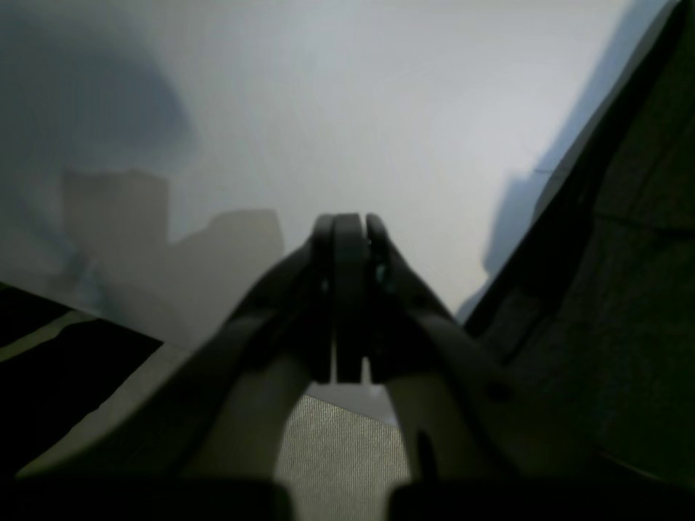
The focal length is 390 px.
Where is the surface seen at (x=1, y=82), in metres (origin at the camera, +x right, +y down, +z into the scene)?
(-0.172, -0.089, 0.193)

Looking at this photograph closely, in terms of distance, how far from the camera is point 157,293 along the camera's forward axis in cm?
21.2

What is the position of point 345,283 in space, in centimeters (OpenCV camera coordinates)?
(0.0, 0.6, 9.6)

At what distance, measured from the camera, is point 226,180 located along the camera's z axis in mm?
194

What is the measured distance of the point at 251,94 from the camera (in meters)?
0.183

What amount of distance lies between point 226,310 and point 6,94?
0.502ft

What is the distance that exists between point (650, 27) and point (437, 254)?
12.9cm

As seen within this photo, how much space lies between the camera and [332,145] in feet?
0.609

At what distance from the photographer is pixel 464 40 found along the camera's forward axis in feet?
0.559

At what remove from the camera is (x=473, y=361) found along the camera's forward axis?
69 mm

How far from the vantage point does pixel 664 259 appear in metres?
0.184

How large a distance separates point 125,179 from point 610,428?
28.3cm

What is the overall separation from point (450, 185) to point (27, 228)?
22.3 cm

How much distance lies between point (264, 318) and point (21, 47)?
0.211 meters

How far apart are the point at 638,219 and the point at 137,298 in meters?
0.254

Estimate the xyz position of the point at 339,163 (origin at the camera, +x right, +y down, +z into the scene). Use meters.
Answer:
(-0.004, -0.046, 0.187)

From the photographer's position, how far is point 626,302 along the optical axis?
190mm

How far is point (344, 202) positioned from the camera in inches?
7.52
